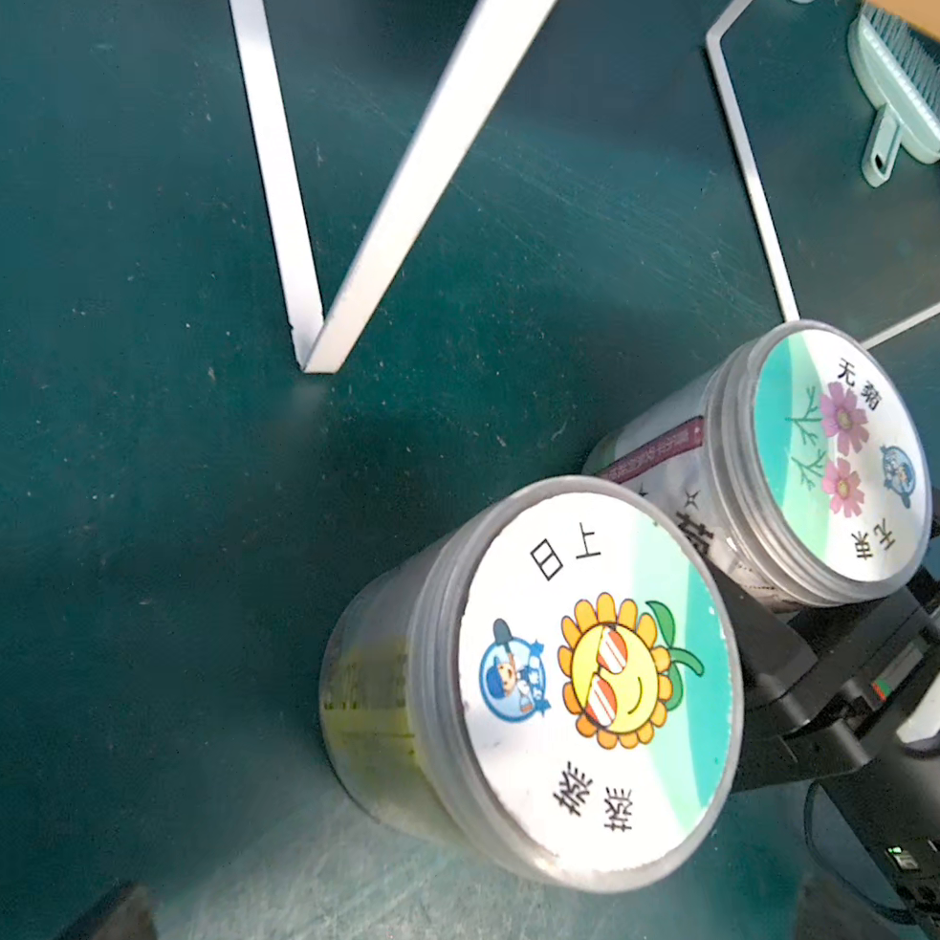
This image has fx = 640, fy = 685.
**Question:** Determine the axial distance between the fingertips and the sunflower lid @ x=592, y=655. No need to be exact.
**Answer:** 4 cm.

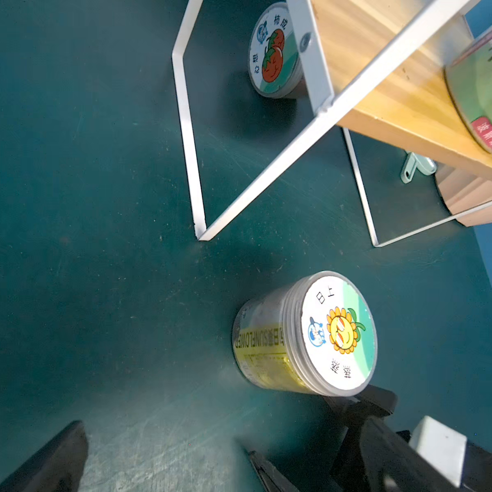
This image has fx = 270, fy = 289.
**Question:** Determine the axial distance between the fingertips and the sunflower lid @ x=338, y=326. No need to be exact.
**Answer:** 8 cm.

